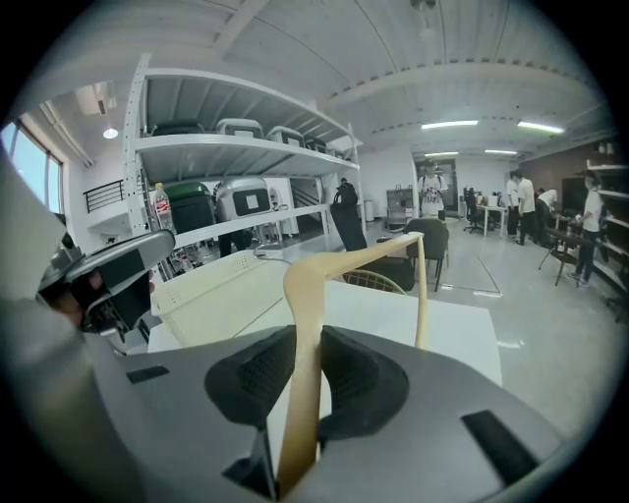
Measured from the camera, is the spot at 414,323 farther than the spot at 372,163? True or false?
false
Estimate the true distance between the spot at 414,323 and the spot at 249,289.
Straight line: 0.38 metres.
Looking at this photo, what's the depth of the spot at 249,289?
Somewhere near 0.34 metres.
